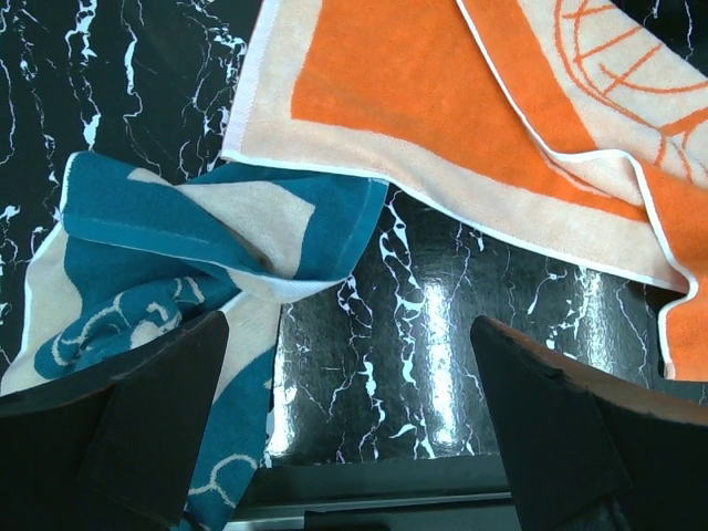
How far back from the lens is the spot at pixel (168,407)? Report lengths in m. roughly 0.103 m
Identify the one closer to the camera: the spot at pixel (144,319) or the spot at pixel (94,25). the spot at pixel (144,319)
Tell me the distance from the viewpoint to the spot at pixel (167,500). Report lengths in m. roughly 0.103 m
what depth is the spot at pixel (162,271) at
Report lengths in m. roughly 0.338 m
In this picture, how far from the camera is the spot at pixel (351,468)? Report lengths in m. roughly 0.366 m
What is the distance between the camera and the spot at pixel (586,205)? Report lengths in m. roughly 0.369 m
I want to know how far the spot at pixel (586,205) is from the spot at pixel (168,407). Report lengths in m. roughly 0.372 m
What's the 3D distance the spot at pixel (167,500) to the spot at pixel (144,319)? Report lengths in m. roughly 0.238 m
